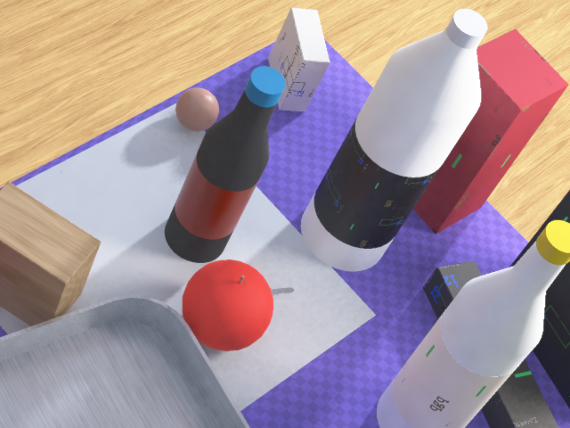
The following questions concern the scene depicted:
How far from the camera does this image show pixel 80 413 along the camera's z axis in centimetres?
124.5

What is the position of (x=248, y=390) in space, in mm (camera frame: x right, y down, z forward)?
(-32, 157, 1313)

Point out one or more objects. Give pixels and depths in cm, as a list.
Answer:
- bottle (476, 341): 118.6 cm

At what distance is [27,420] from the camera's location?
48.24 inches

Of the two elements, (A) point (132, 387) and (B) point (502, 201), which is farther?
(B) point (502, 201)

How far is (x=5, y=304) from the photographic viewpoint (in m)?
1.277

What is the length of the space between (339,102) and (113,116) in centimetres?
120.1

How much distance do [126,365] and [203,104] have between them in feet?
0.945

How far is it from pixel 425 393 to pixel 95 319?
0.292 metres

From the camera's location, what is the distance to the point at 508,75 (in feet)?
4.449

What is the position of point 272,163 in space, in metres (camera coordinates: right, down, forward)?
(-0.013, -0.050, 1.476)

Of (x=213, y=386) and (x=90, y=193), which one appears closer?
(x=213, y=386)

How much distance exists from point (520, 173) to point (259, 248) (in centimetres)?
160.9

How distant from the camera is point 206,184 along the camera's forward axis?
50.81 inches

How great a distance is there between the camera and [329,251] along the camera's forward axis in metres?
1.410

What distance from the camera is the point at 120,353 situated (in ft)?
4.234

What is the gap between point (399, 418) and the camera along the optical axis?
1.303m

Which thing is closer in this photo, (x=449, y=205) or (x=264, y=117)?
(x=264, y=117)
